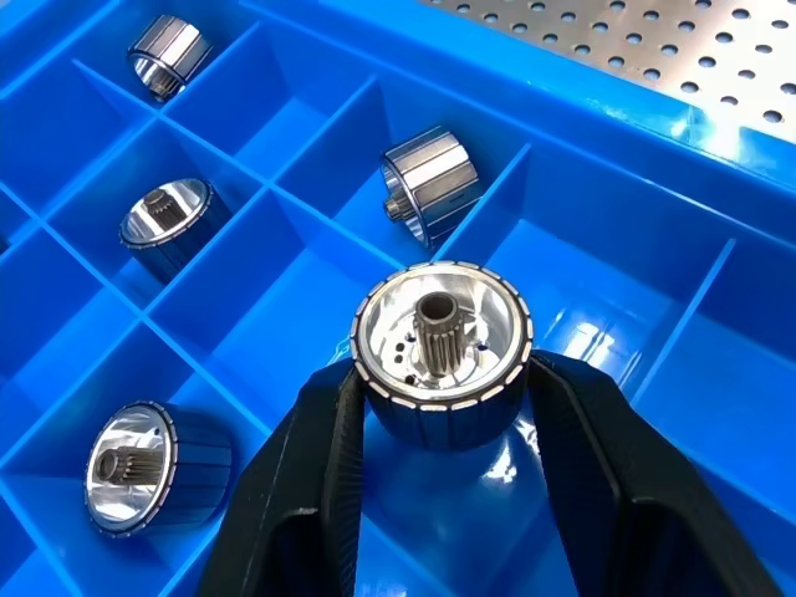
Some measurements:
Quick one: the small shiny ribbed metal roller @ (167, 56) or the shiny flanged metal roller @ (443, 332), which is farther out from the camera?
the small shiny ribbed metal roller

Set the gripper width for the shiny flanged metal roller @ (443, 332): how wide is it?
3.6 cm

